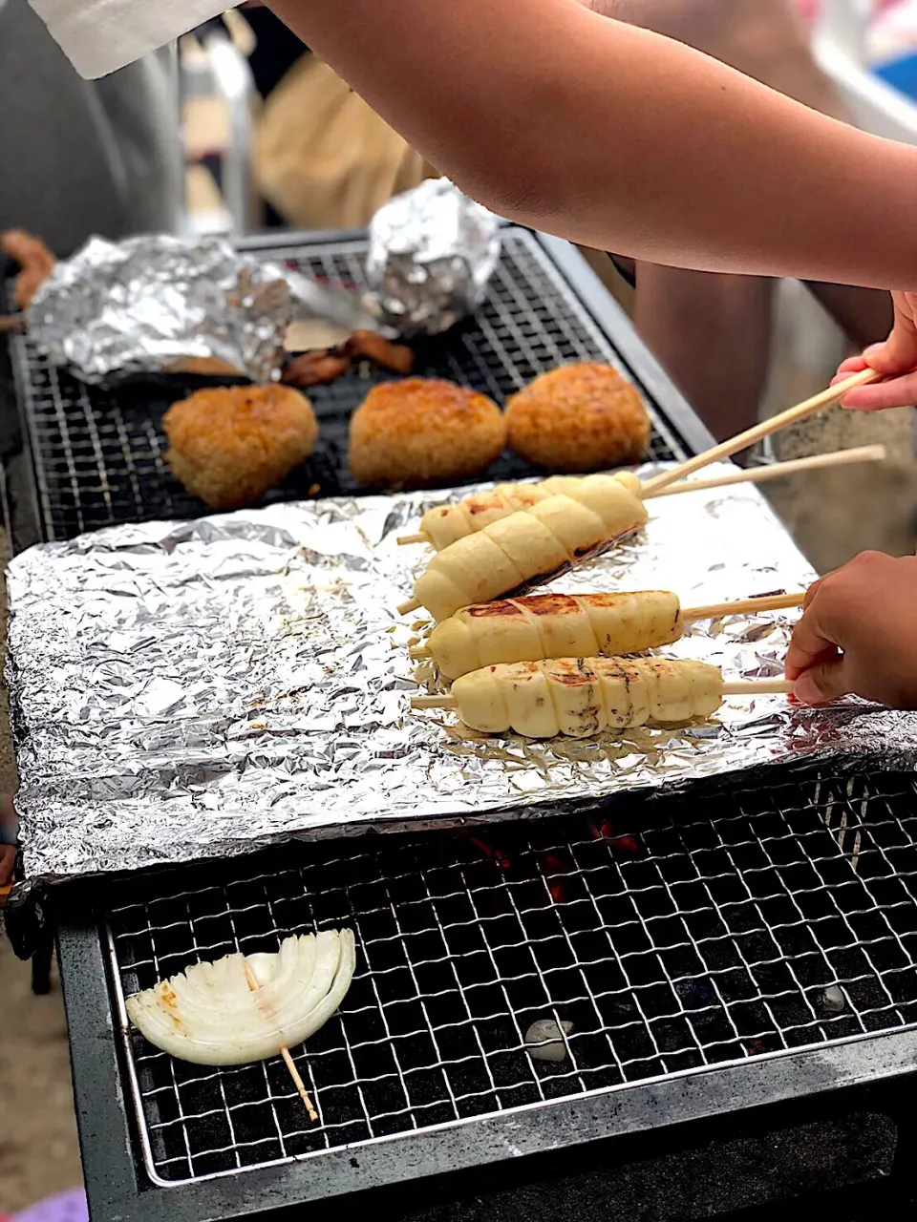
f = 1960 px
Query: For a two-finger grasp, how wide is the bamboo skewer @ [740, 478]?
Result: 5 mm.
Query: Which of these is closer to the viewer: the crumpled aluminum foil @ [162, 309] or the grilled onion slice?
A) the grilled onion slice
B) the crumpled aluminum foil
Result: A
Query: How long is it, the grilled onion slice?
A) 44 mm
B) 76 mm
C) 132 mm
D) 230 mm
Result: B
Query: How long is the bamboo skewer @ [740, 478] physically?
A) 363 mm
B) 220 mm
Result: B
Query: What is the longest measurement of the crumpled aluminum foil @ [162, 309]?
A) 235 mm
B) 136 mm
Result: B
